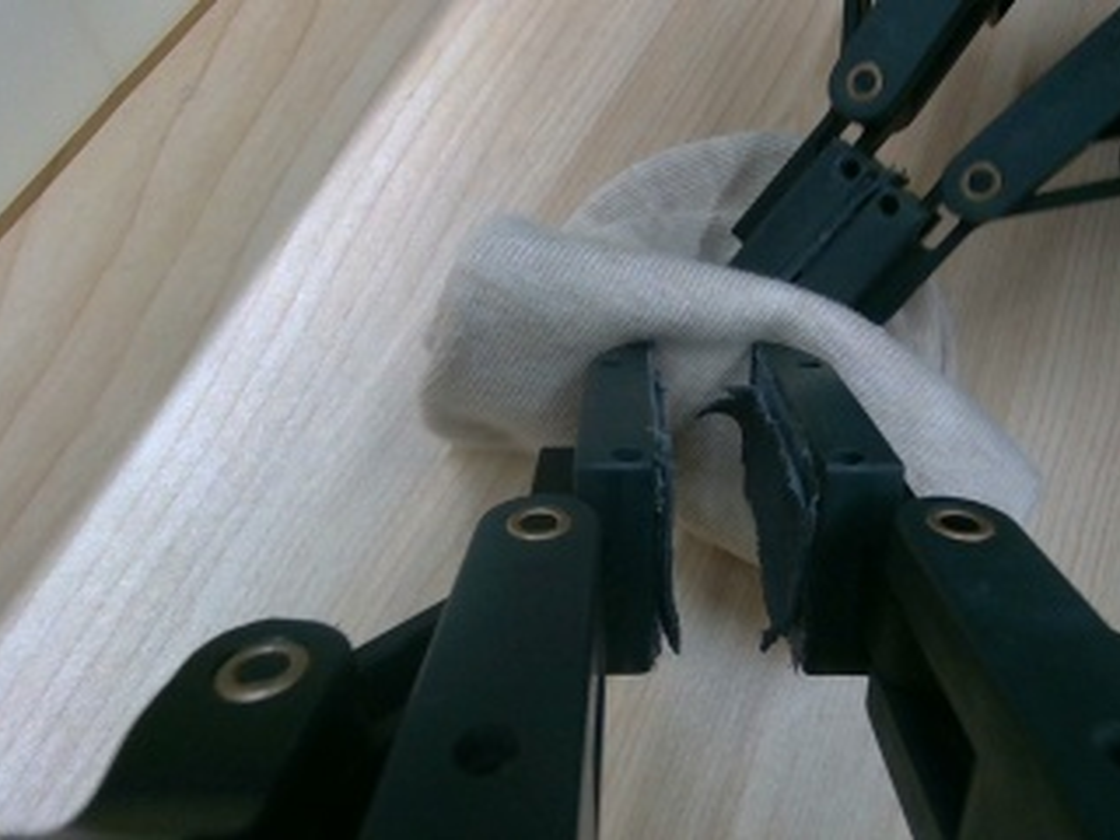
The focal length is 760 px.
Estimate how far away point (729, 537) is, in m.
0.11
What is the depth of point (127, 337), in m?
0.13
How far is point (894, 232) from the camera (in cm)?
10.7
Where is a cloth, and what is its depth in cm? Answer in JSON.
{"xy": [614, 281], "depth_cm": 8.8}
